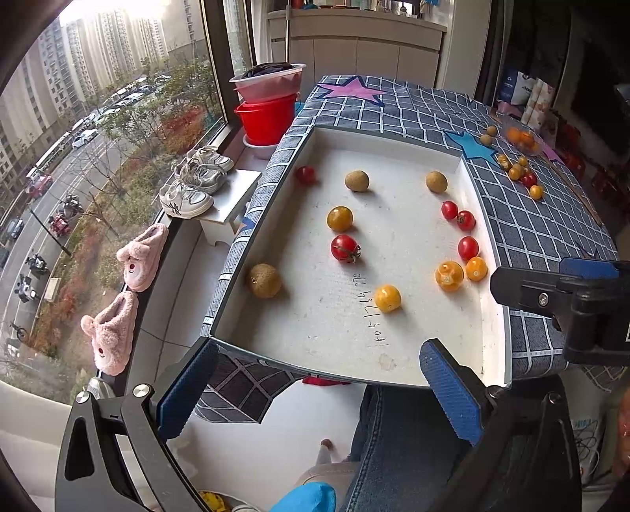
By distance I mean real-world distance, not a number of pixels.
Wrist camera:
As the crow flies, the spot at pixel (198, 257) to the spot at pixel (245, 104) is 82 centimetres.
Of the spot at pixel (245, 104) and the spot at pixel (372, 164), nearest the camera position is the spot at pixel (372, 164).
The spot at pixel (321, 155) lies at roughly 30 centimetres from the camera.
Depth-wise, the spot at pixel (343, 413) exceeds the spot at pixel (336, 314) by 43 centimetres.
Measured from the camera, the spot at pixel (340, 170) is 28 centimetres away.
